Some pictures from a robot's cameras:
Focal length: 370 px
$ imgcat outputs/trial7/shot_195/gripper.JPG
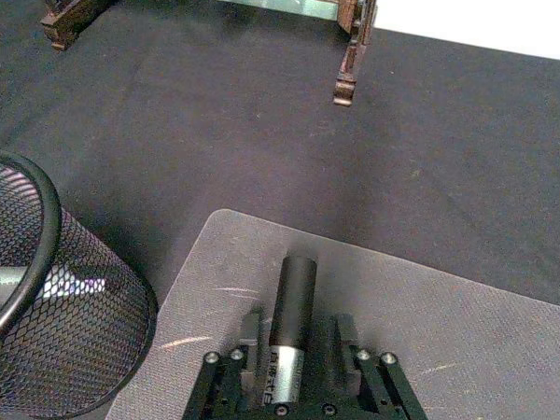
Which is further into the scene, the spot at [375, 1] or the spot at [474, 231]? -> The spot at [375, 1]
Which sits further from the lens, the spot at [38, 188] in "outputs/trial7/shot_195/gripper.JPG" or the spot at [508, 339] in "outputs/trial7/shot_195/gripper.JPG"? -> The spot at [508, 339] in "outputs/trial7/shot_195/gripper.JPG"
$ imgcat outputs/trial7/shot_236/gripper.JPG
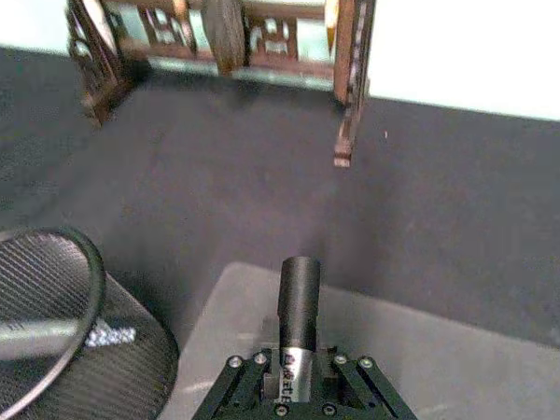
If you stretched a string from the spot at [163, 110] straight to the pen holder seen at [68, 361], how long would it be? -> 300 mm
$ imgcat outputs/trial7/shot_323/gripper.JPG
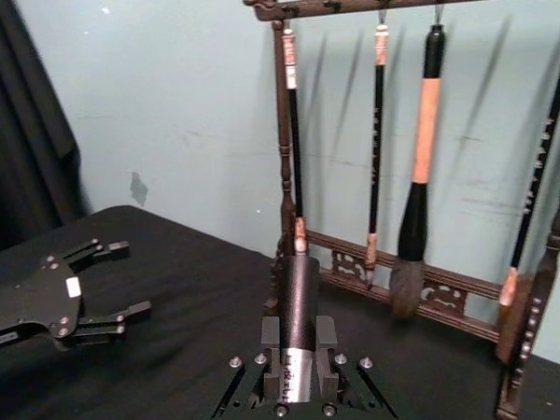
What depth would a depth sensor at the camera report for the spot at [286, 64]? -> 334 mm
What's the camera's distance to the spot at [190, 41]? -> 515 mm
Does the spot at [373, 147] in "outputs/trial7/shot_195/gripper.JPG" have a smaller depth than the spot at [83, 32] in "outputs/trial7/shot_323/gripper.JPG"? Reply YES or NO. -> YES
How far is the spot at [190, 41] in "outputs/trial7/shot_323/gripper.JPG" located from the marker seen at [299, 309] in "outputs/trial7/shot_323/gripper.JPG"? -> 473 mm
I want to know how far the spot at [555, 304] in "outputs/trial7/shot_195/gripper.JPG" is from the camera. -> 195 mm
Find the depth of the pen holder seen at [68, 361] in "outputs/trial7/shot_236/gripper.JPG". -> 127 mm
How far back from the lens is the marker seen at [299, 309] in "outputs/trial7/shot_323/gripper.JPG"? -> 157 mm
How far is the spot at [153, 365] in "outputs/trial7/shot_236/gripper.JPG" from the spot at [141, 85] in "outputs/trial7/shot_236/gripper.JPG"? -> 321 mm
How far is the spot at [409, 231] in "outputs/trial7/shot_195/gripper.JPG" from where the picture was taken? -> 220 mm
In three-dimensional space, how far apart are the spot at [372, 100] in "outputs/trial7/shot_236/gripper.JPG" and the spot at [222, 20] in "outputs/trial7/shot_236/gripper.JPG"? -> 165 mm
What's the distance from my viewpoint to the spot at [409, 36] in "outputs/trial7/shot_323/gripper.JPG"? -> 333 mm
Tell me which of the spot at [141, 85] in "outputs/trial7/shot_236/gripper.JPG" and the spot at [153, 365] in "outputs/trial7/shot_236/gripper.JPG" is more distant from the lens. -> The spot at [141, 85] in "outputs/trial7/shot_236/gripper.JPG"
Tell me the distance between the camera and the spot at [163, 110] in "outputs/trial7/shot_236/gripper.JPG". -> 379 mm
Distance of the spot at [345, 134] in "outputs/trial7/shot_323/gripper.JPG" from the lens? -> 415 mm
